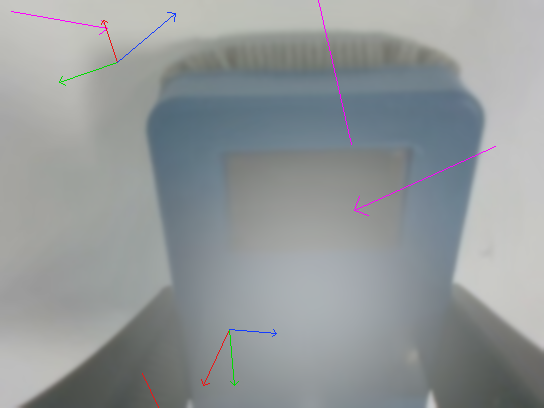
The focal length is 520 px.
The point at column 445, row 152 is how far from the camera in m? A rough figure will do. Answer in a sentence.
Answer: The point at column 445, row 152 lies at roughly 0.09 meters from the camera.
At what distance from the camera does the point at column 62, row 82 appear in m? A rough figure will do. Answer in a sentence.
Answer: Along the camera's viewing axis, the point at column 62, row 82 is 0.11 meters out.
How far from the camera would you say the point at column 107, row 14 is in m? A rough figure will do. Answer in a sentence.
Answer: The point at column 107, row 14 lies at roughly 0.10 meters from the camera.
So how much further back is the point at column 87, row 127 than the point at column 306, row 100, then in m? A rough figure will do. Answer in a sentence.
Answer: The point at column 87, row 127 is farther from the camera than the point at column 306, row 100 by 0.03 meters.
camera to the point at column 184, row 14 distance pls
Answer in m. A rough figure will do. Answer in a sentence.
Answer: The depth of the point at column 184, row 14 is 0.10 meters.
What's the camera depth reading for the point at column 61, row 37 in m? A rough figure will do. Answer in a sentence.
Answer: The distance between the lens and the point at column 61, row 37 is 0.10 meters.
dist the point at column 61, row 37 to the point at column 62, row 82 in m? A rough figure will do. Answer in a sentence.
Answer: The vector from the point at column 61, row 37 to the point at column 62, row 82 has a length of 0.01 meters.
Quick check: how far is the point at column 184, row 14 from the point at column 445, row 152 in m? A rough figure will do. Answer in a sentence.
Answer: Between the point at column 184, row 14 and the point at column 445, row 152, the distance is 0.06 meters.
